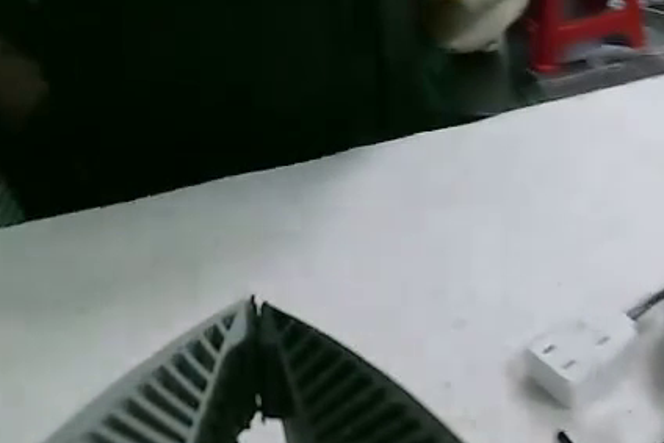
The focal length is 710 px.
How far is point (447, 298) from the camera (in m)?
0.411
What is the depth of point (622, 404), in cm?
33.0
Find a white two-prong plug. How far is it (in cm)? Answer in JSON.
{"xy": [577, 360], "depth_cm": 33.0}
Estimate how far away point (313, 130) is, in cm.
57.8
